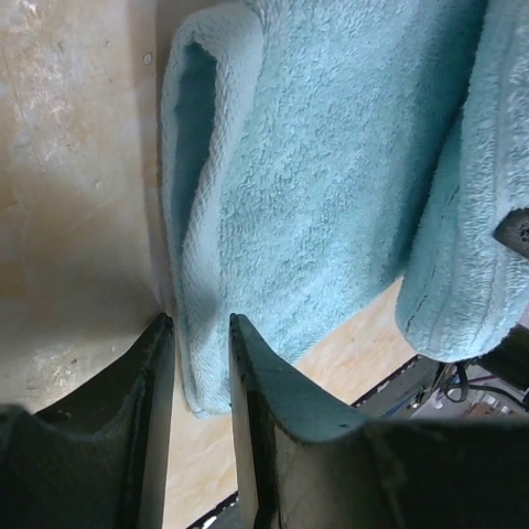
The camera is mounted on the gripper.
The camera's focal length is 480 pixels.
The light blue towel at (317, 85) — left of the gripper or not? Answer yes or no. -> No
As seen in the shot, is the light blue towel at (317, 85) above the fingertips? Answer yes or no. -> Yes.
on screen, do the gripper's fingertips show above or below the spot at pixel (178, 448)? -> Above.
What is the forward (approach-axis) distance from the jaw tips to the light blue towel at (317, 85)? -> 3.5 centimeters.
